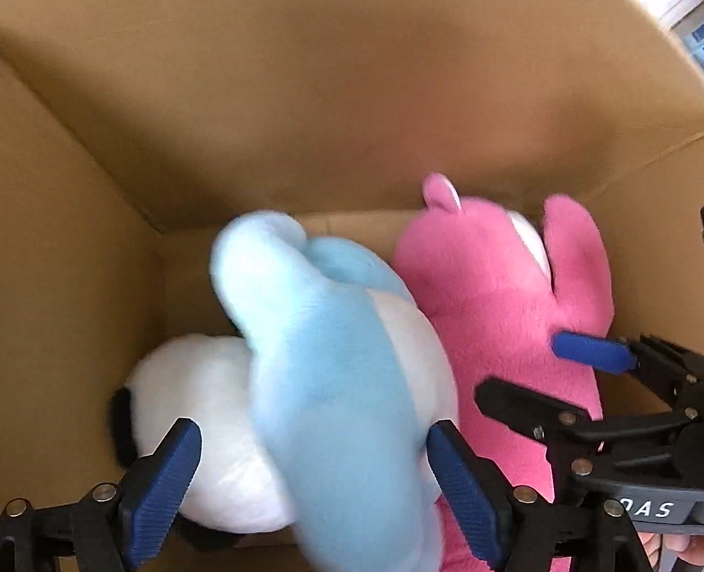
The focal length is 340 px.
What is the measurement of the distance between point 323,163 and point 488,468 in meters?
0.194

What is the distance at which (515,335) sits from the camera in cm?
19.8

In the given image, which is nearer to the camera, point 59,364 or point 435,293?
point 59,364

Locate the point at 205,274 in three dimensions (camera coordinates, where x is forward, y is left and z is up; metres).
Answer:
(0.280, 0.126, 0.012)

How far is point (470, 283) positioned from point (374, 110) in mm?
128

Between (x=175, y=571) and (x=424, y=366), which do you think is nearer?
(x=424, y=366)

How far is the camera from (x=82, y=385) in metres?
0.139

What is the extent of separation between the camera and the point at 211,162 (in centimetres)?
19.2

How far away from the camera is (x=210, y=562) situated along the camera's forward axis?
0.702ft

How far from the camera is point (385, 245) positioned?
0.293 metres

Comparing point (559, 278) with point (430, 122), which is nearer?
point (430, 122)

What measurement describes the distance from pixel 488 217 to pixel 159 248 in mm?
267

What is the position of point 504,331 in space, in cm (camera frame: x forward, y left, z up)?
(20.2, -9.7, -2.6)

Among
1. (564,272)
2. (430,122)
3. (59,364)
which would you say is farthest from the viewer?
(564,272)

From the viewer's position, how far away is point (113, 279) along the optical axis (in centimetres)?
18.5

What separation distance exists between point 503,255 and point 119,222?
0.264 meters

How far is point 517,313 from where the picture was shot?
206mm

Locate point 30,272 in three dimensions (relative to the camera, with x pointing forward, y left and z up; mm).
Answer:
(105, 144, 12)

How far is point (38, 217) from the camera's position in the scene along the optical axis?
0.358 ft

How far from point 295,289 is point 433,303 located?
0.132 m

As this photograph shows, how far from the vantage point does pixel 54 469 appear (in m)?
0.099

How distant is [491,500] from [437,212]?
0.212 metres

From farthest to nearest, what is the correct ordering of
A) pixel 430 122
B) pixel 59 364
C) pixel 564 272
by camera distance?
pixel 564 272 > pixel 430 122 > pixel 59 364
